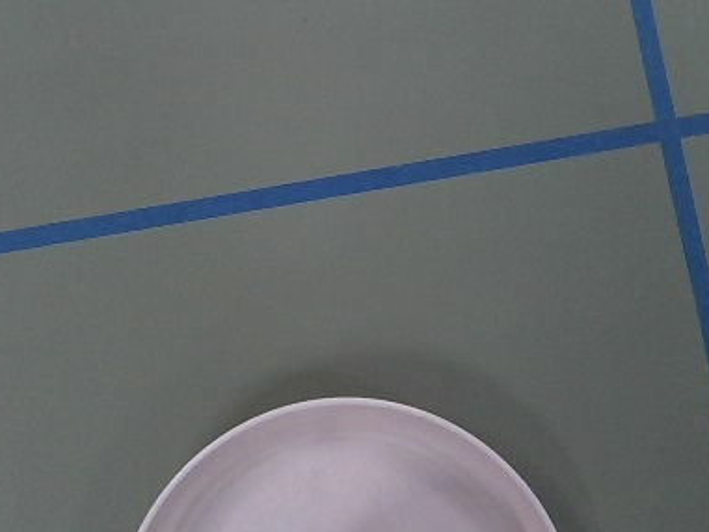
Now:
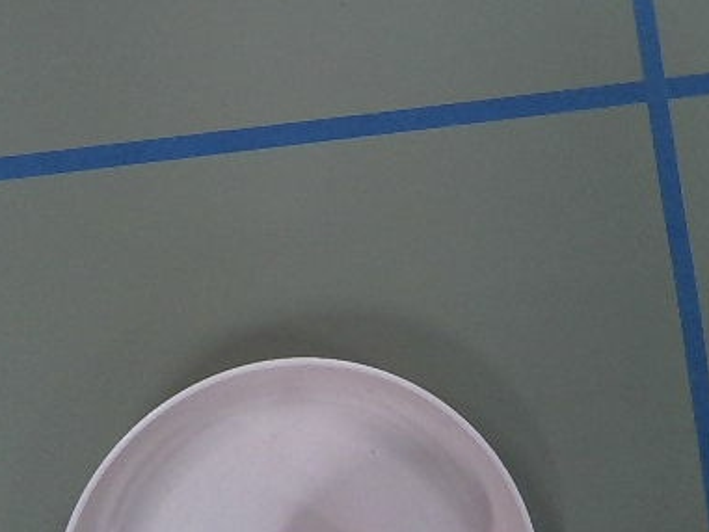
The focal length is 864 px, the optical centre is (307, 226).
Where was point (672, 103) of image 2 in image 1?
[685, 141]
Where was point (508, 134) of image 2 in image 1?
[526, 179]
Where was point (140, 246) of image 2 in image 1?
[185, 298]
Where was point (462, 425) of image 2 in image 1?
[492, 457]
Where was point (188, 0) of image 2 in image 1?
[222, 71]
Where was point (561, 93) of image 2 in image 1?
[575, 138]
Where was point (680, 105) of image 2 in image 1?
[692, 143]
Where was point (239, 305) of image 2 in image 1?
[278, 351]
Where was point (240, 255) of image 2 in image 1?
[278, 303]
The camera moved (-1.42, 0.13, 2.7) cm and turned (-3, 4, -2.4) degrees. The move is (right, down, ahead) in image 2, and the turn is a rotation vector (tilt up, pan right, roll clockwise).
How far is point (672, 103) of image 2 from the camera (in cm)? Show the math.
Match in image 1: (685, 141)
Lens distortion: small
Without the rotation = (685, 141) rotated by (3, -4, 2.4) degrees = (621, 112)
Parallax in x = 621 - 672 = -51 px
Pixels from centre = 621 - 307 = 314 px
Depth = (focal length · move right - pixels from centre · move ahead) / parallax = (864 · (-1.42) - 314 · 2.7) / (-51) = (-1226.88 - 847.8) / (-51) = -2074.68 / (-51) = 40.7 cm
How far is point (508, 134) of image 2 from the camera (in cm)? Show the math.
Match in image 1: (526, 179)
Lens distortion: small
Without the rotation = (526, 179) rotated by (3, -4, 2.4) degrees = (466, 142)
Parallax in x = 466 - 508 = -42 px
Pixels from centre = 466 - 307 = 159 px
Depth = (focal length · move right - pixels from centre · move ahead) / parallax = (864 · (-1.42) - 159 · 2.7) / (-42) = (-1226.88 - 429.3) / (-42) = -1656.18 / (-42) = 39.4 cm
